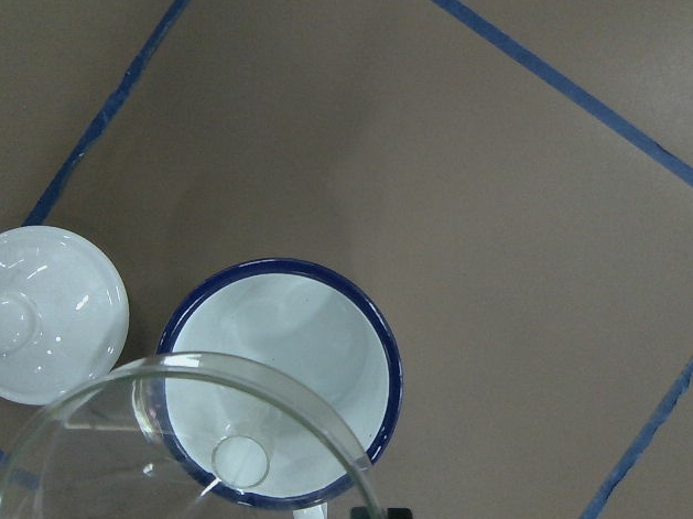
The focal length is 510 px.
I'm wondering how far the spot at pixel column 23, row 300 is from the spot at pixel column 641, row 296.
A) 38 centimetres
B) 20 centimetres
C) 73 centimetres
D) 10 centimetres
A) 38 centimetres
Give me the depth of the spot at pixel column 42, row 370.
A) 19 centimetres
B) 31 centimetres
B) 31 centimetres
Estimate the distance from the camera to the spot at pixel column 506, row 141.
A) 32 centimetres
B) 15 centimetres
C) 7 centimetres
A) 32 centimetres
